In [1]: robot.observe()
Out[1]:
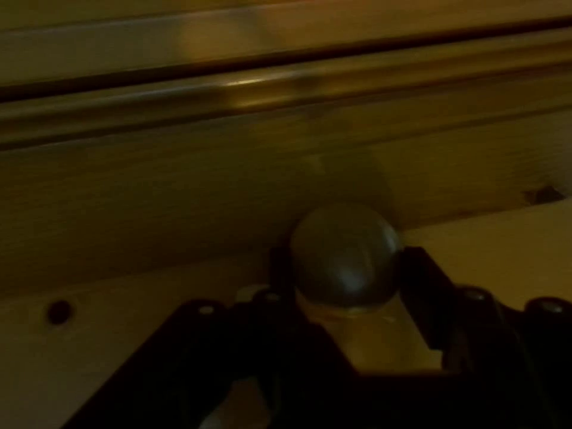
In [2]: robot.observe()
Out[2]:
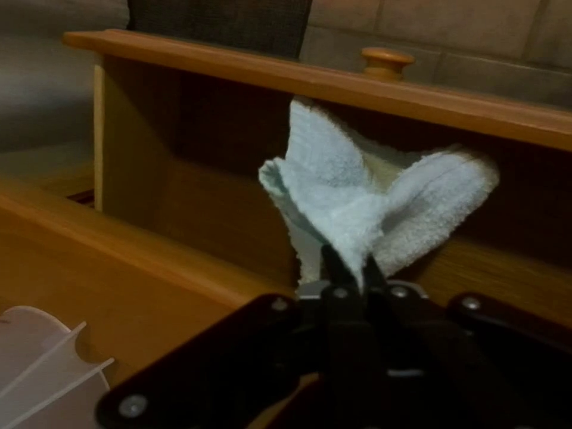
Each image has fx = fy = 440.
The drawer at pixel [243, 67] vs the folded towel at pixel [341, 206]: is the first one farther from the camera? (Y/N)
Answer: Y
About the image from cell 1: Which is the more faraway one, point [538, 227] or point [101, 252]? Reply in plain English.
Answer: Between point [538, 227] and point [101, 252], the greater distance from the camera belongs to point [538, 227].
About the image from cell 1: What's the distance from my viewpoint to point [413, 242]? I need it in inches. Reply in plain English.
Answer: In camera coordinates, point [413, 242] has a depth of 7.8 inches.
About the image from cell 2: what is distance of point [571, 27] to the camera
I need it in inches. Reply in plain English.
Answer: The camera is separated from point [571, 27] by 33.1 inches.
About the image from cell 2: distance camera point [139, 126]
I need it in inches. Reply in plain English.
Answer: Relative to the camera, point [139, 126] sits at a depth of 18.1 inches.
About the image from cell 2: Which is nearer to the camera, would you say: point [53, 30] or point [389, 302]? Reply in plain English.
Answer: For point [53, 30] versus point [389, 302], closer to the camera is point [389, 302].
